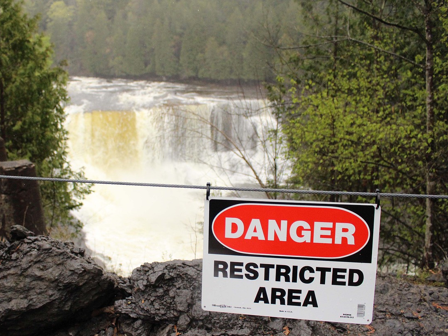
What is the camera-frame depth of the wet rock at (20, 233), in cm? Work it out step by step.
Edges: (10, 237), (34, 234)
Actual span parallel to the image plane ~ 17.5 cm
Span in pixels = sqrt((34 - 10)**2 + (237 - 234)**2) = 24 px
Focal length ~ 420 px
Distance from the camera = focal length * actual span / span in pixels = 420 * 17.5 / 24 = 306.2 cm
